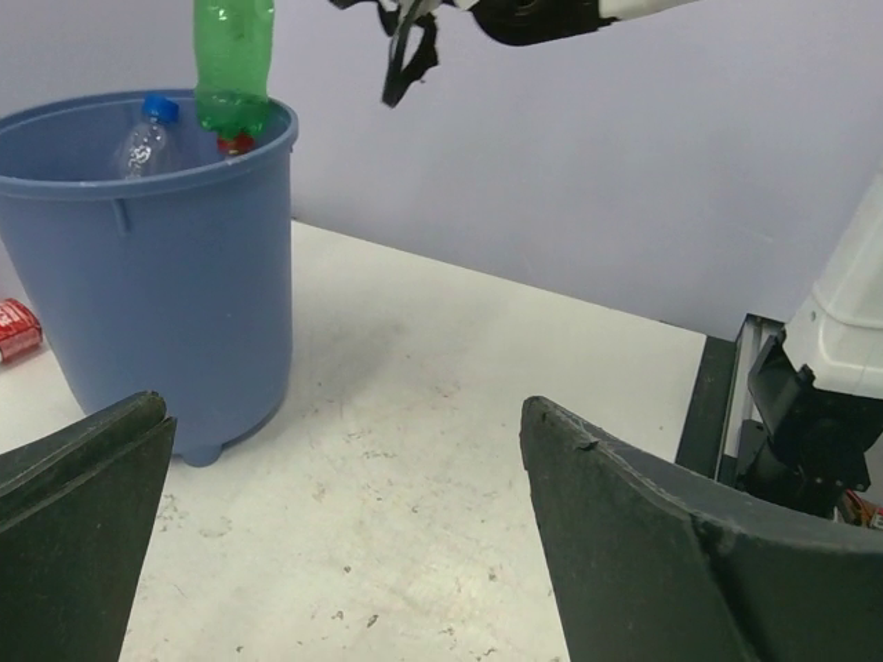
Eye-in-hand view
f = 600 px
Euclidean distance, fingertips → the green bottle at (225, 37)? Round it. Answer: 38 cm.
